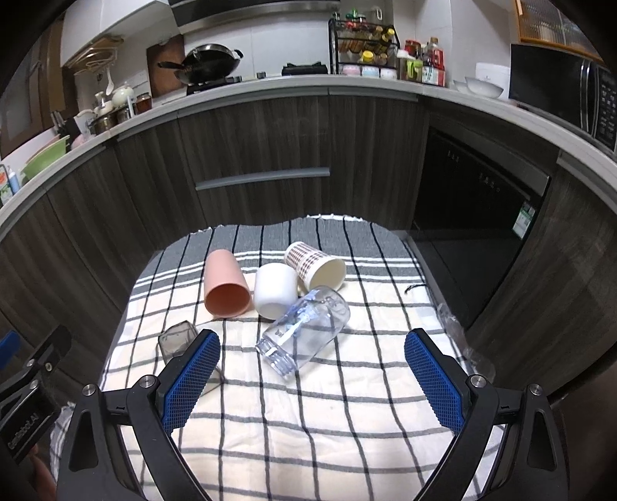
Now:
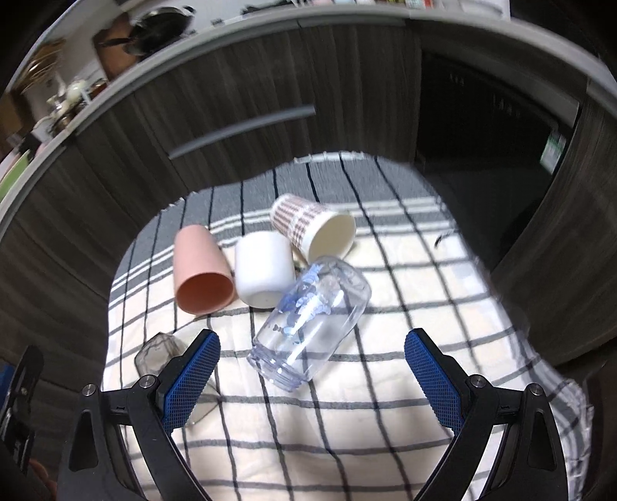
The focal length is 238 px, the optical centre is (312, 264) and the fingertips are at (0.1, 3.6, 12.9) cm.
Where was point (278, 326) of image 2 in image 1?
[279, 332]
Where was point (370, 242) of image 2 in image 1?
[355, 285]
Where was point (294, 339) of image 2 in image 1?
[290, 341]
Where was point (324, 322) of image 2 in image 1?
[313, 336]
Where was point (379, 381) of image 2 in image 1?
[349, 381]
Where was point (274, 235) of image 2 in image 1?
[287, 267]
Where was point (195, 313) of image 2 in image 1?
[215, 314]
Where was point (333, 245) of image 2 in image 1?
[328, 282]
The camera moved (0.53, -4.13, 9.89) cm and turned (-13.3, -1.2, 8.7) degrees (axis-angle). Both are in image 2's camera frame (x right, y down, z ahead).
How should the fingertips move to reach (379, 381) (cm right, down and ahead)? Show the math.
Same point in image 1: (349, 381)
Lens distortion: noticeable, but triangulation still works here
Corrected for the turn = (349, 381) rotated by (13.3, 1.2, -8.7) degrees = (363, 312)
Disparity in y = 312 - 381 = -69 px
Pixels from centre = 312 - 264 = 48 px
Depth = (focal length * move down - pixels from centre * move ahead) / disparity = (238 * (-4.13) - 48 * 9.89) / (-69) = (-982.94 - 474.72) / (-69) = -1457.66 / (-69) = 21.1 cm
Right of the camera: about 6.8 cm
Down from the camera: about 11.7 cm
From the fingertips = (right, down, depth) - fingertips = (6.8, 11.7, 21.1) - (0.1, 3.6, 12.9) = (6.7, 8.1, 8.2) cm
Is that point where the fingertips would close? no
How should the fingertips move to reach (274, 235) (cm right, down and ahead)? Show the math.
Same point in image 1: (287, 267)
Lens distortion: small
Corrected for the turn = (287, 267) rotated by (13.3, 1.2, -8.7) degrees = (288, 215)
Disparity in y = 215 - 235 = -20 px
Pixels from centre = 215 - 264 = -49 px
Depth = (focal length * move down - pixels from centre * move ahead) / disparity = (238 * (-4.13) - (-49) * 9.89) / (-20) = (-982.94 - (-484.61)) / (-20) = -498.33 / (-20) = 24.9 cm
Right of the camera = (x - centre x) * depth / focal length = (274 - 312) * 24.9 / 238 = -4.0 cm
Down from the camera = (y - centre y) * depth / focal length = (235 - 264) * 24.9 / 238 = -3.0 cm
From the fingertips = (right, down, depth) - fingertips = (-4.0, -3.0, 24.9) - (0.1, 3.6, 12.9) = (-4.1, -6.6, 12.0) cm
Is that point where the fingertips would close? no
